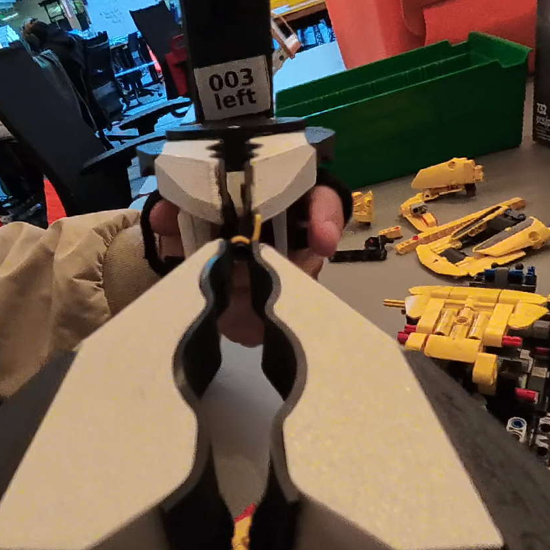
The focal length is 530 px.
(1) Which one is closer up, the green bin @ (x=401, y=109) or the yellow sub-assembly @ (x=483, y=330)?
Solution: the yellow sub-assembly
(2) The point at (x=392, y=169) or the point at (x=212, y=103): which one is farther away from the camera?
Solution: the point at (x=392, y=169)
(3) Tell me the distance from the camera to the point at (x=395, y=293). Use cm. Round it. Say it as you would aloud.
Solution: forty-four centimetres
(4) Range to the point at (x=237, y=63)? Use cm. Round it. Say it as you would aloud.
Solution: twenty-nine centimetres
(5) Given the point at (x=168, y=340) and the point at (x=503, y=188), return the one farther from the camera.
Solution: the point at (x=503, y=188)
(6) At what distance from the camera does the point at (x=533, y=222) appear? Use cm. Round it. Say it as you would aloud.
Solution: forty-three centimetres
